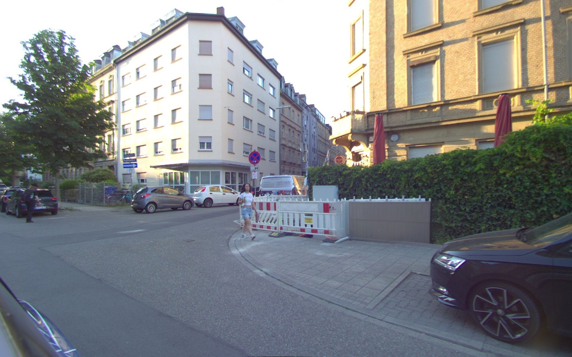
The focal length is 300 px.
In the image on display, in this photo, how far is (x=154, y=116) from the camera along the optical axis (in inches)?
1206

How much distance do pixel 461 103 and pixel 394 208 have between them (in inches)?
341

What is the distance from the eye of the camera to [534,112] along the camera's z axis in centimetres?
1143

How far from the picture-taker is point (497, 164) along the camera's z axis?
259 inches

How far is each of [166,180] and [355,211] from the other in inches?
1017

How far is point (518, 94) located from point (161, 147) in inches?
1108

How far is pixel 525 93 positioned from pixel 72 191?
31.7 m

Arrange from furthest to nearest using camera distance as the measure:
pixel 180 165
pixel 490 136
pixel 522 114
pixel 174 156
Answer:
pixel 174 156
pixel 180 165
pixel 490 136
pixel 522 114

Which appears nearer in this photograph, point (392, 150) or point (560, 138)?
point (560, 138)

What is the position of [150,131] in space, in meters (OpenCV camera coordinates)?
(-13.73, -4.73, 31.16)

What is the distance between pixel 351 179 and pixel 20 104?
19.0 meters

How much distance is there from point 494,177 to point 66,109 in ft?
68.8

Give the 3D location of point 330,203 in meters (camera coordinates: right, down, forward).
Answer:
(1.27, 0.66, 7.77)

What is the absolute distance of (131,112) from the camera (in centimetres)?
3403

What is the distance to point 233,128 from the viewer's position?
29.1 meters

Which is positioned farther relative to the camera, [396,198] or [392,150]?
[392,150]

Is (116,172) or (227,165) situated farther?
(116,172)

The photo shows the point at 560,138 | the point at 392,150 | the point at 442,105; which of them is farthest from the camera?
the point at 392,150

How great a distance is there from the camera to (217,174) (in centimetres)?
2689

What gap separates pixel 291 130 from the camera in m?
47.2

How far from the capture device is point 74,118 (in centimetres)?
1796

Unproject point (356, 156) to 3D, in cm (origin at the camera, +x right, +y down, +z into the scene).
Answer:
(442, -124, 1751)

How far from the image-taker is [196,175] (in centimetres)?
2663
